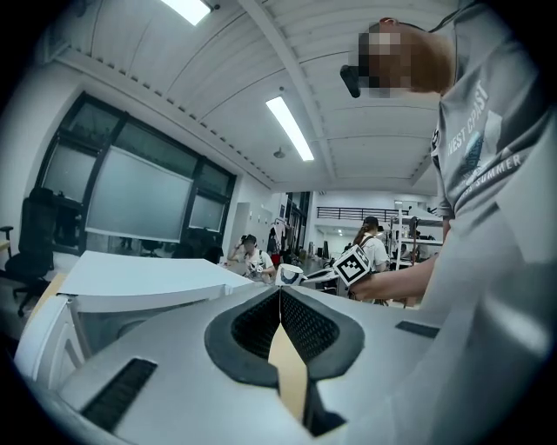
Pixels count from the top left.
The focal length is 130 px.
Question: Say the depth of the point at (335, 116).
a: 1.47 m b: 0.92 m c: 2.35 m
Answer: a

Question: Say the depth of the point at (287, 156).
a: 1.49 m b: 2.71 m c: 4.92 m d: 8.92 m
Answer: b

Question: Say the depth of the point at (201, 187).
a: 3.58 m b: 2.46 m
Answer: b

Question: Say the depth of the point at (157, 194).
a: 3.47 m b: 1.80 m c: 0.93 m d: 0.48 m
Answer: b

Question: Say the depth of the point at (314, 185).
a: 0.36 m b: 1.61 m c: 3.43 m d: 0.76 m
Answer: c

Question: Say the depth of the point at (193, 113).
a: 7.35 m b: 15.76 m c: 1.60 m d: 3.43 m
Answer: c

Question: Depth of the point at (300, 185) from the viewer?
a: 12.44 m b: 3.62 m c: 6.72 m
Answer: b

